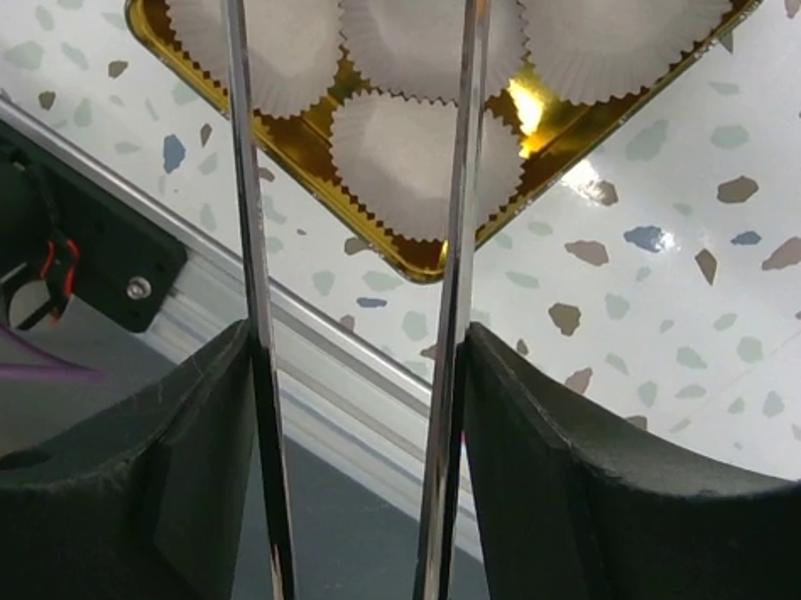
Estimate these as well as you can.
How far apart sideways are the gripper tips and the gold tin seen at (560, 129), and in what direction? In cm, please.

Laterally, the gold tin lies away from the gripper tips by 7.8 centimeters right.

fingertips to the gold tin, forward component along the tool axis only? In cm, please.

Along the gripper's pointing direction, the gold tin lies ahead of the fingertips by 12.4 centimeters.

